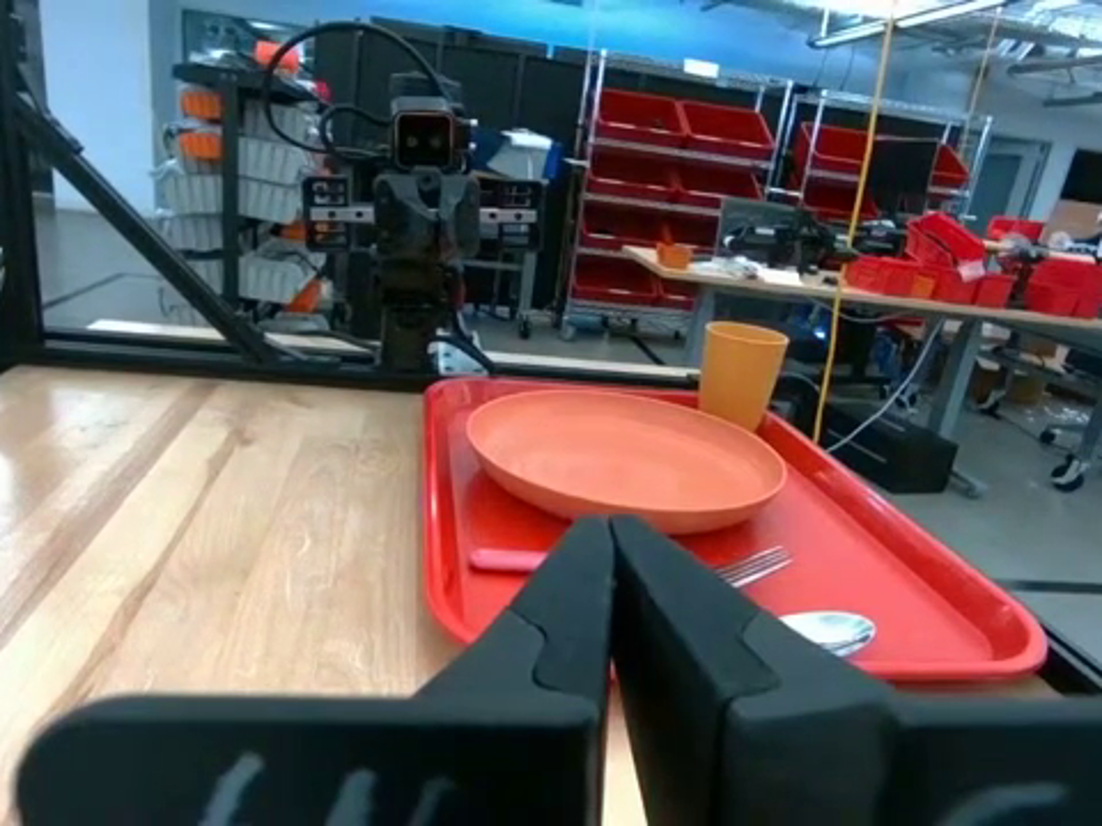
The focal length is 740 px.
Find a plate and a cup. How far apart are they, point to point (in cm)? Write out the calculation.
Plate: at (591, 450), depth ≈ 62.4 cm
Cup: at (744, 347), depth ≈ 67.6 cm
Difference in the image plane ≈ 17.1 cm
Depth difference = 67.6 - 62.4 = 5.2 cm
Straight-line distance = √(difference in the image plane² + depth difference²) = √(17.1² + 5.2²) = 17.9 cm
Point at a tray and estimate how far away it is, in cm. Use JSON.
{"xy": [958, 634], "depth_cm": 43.7}
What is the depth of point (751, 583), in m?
0.46
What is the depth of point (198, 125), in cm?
242.0
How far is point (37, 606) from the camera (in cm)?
36.2
